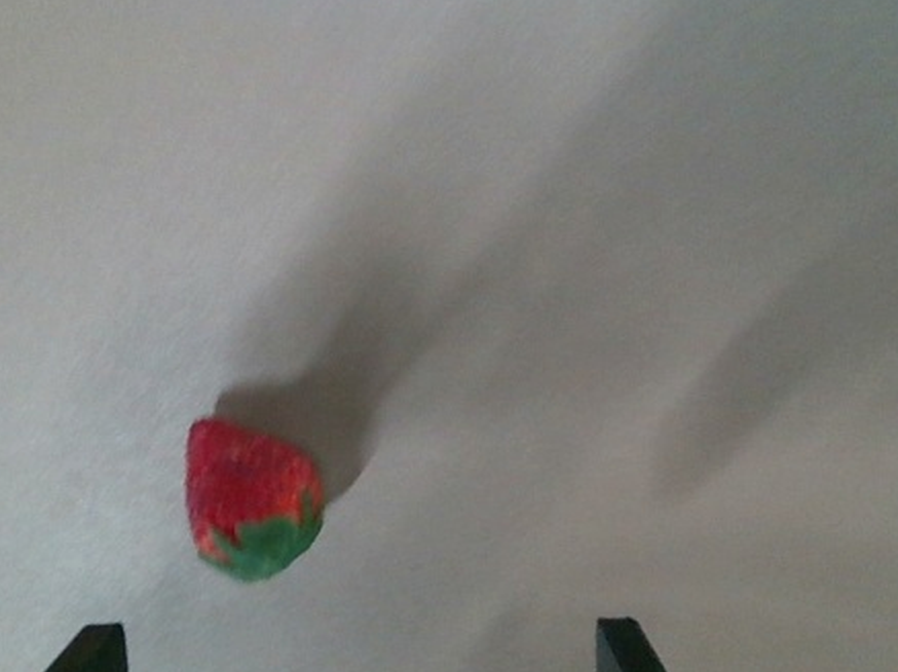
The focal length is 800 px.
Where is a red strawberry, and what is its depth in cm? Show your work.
Location: (253, 486)
Edge pixels: (255, 432), (255, 578)
Size in the image = 578 - 432 = 146 px
Actual size ≈ 3.3 cm
Depth = focal length * actual size / size in the image = 800 * 3.3 / 146 = 18.1 cm
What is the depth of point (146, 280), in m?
0.19
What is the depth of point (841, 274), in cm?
17.8
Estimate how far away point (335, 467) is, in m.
0.20
